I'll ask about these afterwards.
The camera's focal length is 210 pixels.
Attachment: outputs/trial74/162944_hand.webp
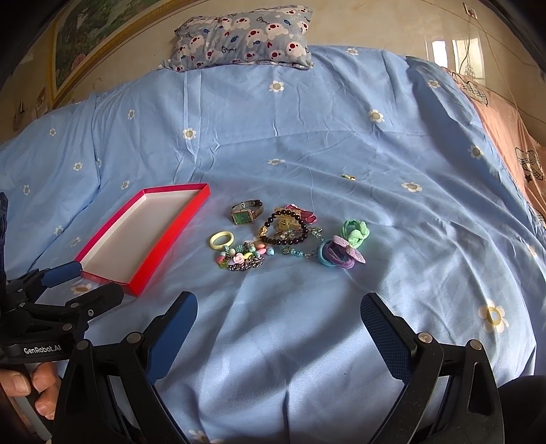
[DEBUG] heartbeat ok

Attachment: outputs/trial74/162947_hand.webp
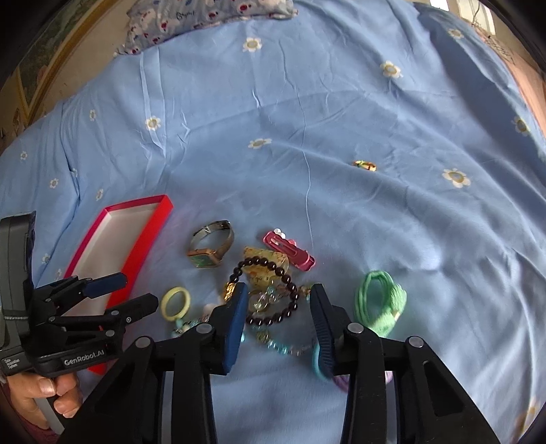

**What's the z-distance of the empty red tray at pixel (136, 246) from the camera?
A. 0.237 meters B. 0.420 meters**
A

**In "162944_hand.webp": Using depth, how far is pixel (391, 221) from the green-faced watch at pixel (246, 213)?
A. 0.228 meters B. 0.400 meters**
A

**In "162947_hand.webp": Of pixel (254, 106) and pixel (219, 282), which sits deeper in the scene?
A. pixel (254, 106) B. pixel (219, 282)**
A

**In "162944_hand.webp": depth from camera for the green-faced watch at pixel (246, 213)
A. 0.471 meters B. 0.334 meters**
B

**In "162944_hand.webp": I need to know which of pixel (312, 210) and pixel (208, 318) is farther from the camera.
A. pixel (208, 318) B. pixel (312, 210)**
B

